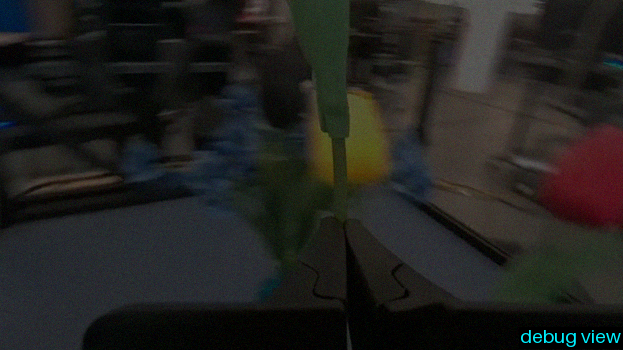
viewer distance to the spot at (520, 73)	291.9 cm.
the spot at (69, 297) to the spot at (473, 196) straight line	290.1 cm.
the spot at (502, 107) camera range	319.6 cm.
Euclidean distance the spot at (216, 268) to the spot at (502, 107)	343.5 cm.
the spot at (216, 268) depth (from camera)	50.7 cm.
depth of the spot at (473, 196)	279.7 cm.
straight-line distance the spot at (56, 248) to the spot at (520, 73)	343.3 cm.
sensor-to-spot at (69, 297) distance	43.9 cm.
